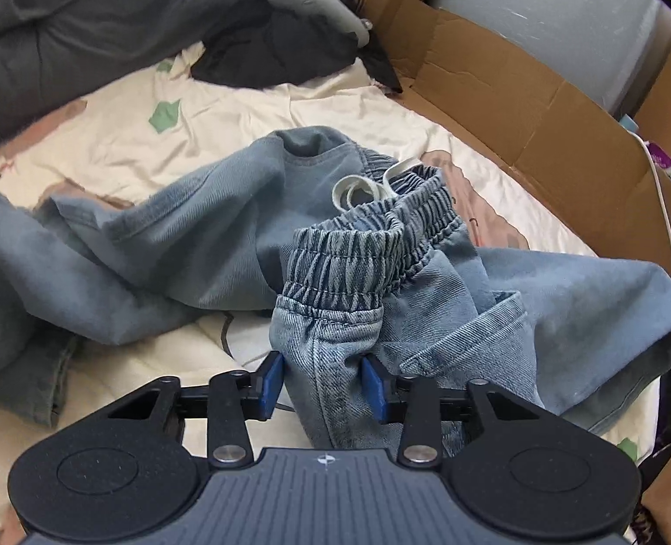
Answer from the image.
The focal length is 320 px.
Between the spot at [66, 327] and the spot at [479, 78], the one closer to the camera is the spot at [66, 327].
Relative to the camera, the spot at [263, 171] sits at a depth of twenty-four centimetres.
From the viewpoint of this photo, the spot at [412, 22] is fifty-five centimetres away.
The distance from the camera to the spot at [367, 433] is thirteen centimetres.
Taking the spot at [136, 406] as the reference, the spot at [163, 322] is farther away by fifteen centimetres.
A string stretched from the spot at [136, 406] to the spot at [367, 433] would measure ten centimetres.
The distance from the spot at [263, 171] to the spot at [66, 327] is eighteen centimetres.
